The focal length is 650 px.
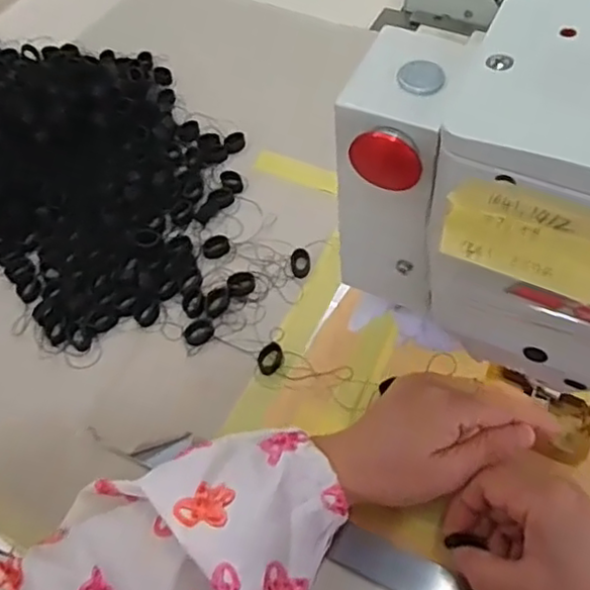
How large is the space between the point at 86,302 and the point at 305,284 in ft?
0.53

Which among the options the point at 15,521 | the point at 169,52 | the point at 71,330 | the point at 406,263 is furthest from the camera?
the point at 169,52

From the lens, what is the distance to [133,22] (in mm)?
689

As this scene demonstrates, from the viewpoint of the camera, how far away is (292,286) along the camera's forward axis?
1.596ft

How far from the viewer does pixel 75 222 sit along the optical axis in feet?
1.73

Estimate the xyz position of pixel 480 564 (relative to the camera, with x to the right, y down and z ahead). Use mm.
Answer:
(95, 135, 337)

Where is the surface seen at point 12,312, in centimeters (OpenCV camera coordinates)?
(-20.4, 1.1, 49.2)

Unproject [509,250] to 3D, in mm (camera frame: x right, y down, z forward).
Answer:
(80, -17, 236)

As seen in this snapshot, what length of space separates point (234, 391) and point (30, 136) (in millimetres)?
295

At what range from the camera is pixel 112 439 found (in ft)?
1.42

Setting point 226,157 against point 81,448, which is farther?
point 226,157

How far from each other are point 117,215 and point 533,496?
1.195 ft

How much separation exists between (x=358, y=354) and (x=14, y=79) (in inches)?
16.16

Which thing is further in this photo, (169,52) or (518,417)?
(169,52)

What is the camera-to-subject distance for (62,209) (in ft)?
1.74

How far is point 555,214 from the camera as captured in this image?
217 mm

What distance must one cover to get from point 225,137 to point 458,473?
0.35 metres

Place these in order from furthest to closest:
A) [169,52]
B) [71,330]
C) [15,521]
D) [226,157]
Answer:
[169,52], [226,157], [71,330], [15,521]

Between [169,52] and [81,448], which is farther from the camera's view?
[169,52]

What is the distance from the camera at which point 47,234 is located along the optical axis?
52.2 cm

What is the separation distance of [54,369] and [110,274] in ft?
0.26

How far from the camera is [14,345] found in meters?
0.48

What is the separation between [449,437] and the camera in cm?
35.7
